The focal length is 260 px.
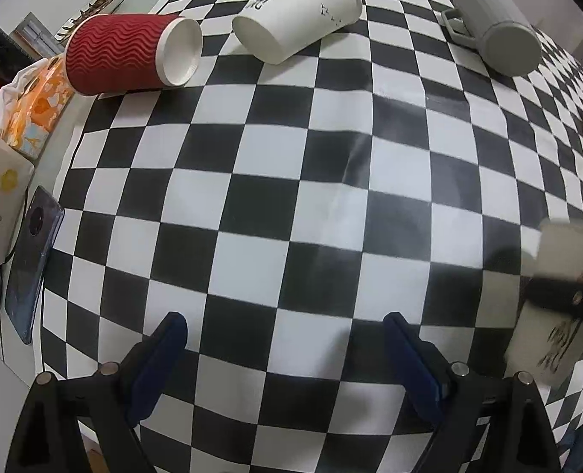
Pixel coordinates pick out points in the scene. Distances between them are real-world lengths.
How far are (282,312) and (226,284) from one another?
0.037 m

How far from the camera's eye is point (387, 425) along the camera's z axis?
0.426 ft

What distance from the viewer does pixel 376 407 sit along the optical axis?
0.133 m

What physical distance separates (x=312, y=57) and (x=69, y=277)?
278 mm

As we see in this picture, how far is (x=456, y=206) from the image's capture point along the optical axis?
0.506 ft

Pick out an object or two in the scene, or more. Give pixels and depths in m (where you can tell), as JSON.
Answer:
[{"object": "grey mug", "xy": [494, 32]}, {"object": "big white cup", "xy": [298, 11]}, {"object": "black-and-white checkered cloth", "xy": [281, 190], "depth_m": 0.163}, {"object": "orange packet", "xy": [38, 113]}, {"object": "red ribbed cup", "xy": [127, 53], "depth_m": 0.132}, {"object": "dark phone", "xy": [31, 262]}]

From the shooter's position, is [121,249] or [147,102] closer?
[121,249]

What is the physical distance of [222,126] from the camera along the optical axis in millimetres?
175

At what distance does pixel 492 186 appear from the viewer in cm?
15.5

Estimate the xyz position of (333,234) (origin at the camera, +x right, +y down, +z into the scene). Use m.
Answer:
(0.025, -0.001, 0.156)

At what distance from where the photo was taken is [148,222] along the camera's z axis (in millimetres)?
164

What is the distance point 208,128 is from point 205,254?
3.68 inches

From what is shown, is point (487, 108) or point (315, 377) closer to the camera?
point (315, 377)

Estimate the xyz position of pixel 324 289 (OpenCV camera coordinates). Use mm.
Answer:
(19, 31, 150)

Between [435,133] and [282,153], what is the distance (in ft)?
0.382

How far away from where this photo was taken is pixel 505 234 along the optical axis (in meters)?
0.148

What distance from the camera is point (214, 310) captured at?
0.151 metres
